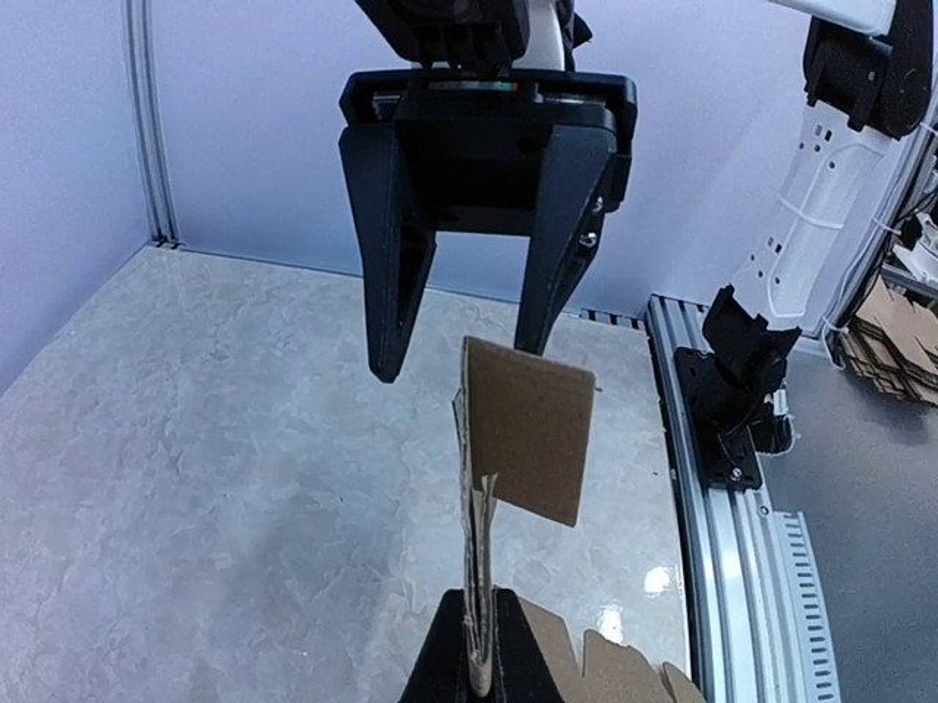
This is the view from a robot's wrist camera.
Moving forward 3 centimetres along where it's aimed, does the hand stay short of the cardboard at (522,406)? yep
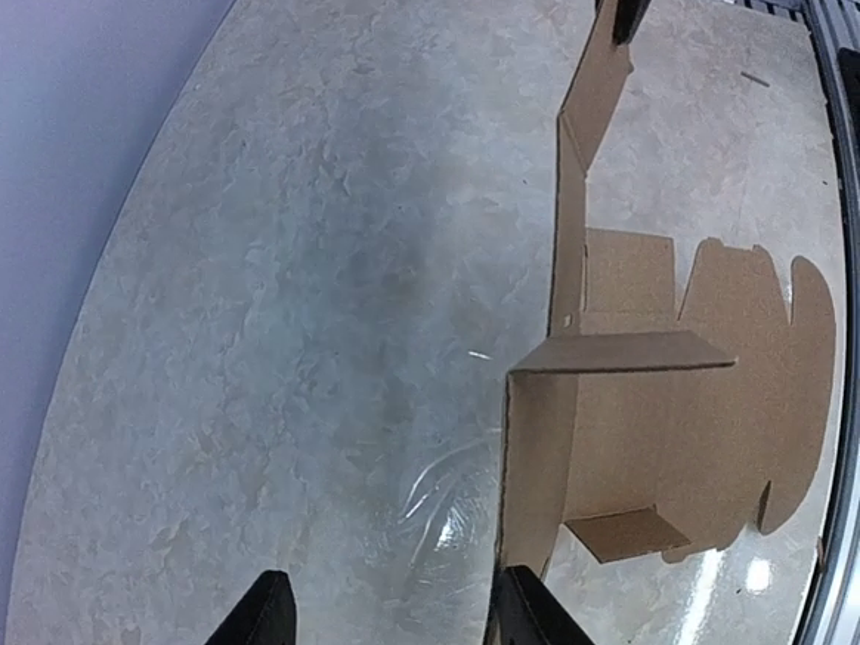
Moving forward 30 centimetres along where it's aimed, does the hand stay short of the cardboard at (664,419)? nope
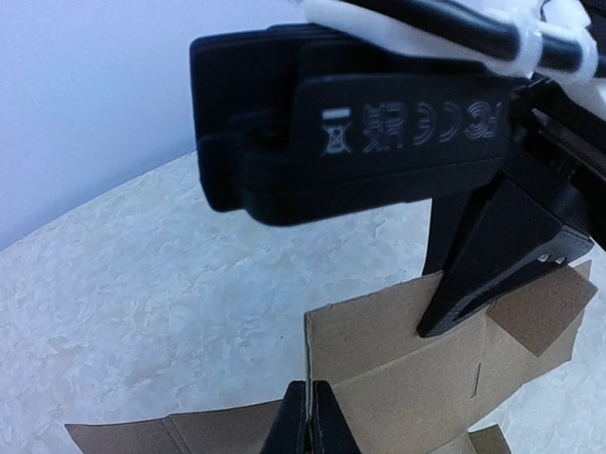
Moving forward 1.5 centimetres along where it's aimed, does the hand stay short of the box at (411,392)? yep
